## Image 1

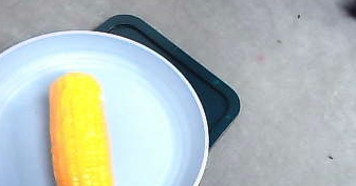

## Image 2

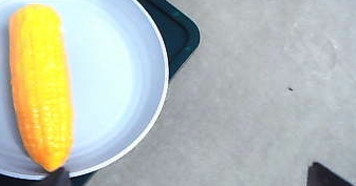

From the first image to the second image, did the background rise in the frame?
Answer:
yes
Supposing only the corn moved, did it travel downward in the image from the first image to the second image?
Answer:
no
